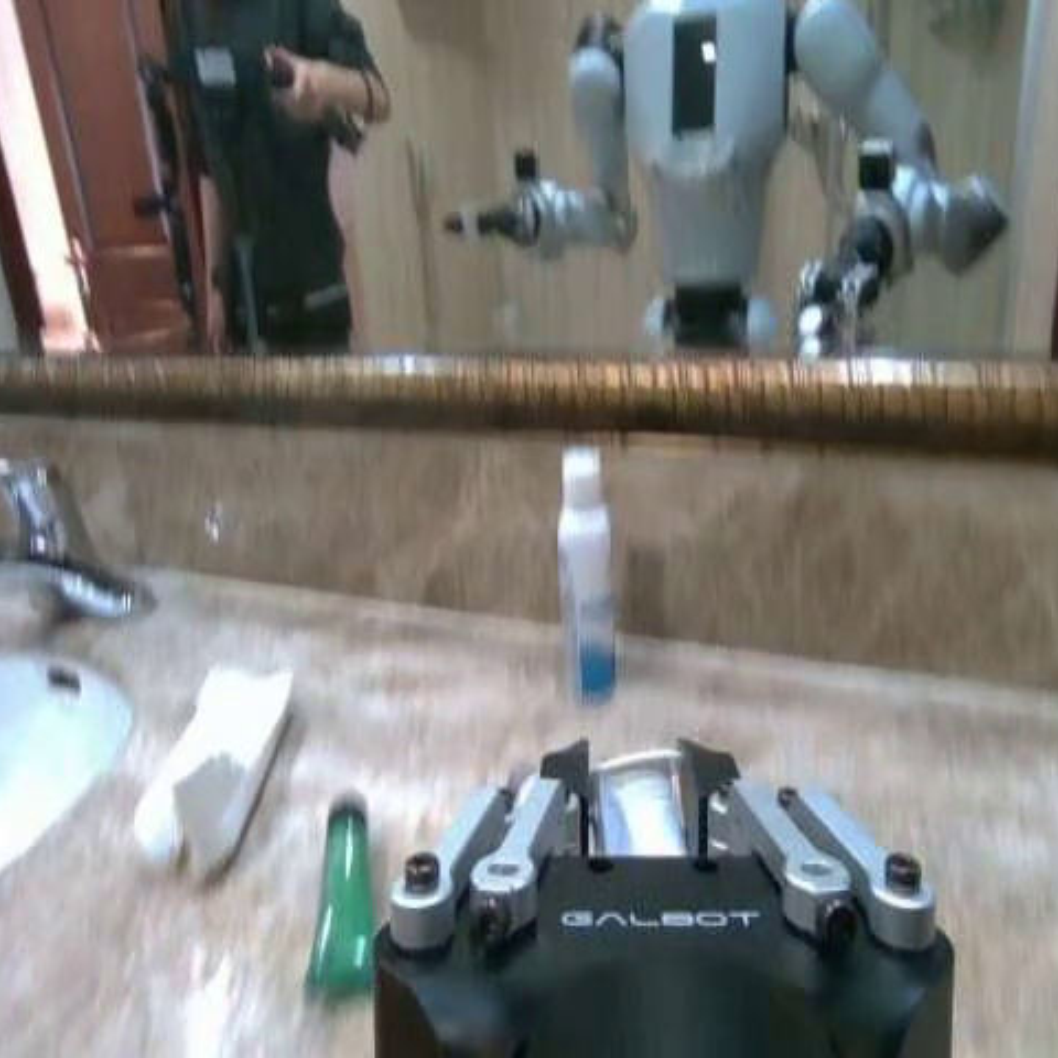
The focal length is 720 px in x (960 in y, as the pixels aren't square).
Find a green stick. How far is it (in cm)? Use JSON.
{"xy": [342, 893], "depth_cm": 38.2}
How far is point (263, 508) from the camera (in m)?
0.70
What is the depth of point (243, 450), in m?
0.69
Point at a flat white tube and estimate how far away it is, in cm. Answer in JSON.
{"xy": [219, 761], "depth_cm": 42.4}
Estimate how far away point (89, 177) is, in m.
2.13
